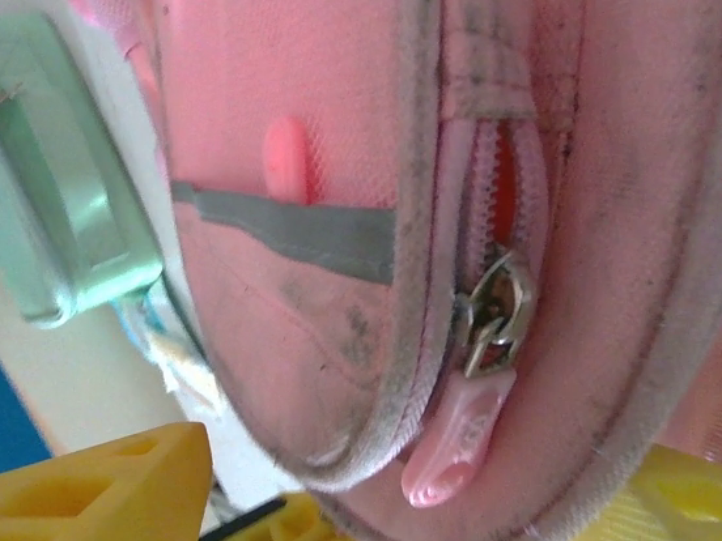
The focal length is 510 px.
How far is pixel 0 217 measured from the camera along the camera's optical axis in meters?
0.461

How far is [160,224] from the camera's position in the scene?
1.475 feet

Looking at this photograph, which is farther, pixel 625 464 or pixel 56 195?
pixel 56 195

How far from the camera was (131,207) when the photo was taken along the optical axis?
44.8 cm

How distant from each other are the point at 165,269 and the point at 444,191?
0.459m

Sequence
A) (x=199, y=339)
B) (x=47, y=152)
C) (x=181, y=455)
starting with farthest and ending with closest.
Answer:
(x=199, y=339)
(x=47, y=152)
(x=181, y=455)

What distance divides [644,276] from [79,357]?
0.664 m

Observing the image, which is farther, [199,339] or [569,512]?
[199,339]

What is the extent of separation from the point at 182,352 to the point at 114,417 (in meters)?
0.214

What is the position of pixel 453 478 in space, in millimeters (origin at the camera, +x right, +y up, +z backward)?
(14, -33, -80)

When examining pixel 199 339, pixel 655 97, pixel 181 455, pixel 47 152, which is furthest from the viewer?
pixel 199 339

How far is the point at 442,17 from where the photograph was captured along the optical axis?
2.41 inches

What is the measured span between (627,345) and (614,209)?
0.058ft

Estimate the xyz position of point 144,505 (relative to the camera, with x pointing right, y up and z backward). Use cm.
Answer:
(-3.0, -3.2, -7.0)

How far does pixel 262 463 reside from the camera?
0.514 m

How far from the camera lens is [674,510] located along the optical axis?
0.206 ft

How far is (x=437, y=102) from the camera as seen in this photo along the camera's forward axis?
6.3 cm

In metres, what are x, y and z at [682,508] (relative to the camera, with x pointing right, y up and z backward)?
(0.045, -0.034, -0.071)

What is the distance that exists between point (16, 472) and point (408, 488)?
5.7 cm

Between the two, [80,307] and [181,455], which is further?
[80,307]

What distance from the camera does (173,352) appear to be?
1.630 ft

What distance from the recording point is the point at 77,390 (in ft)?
1.978
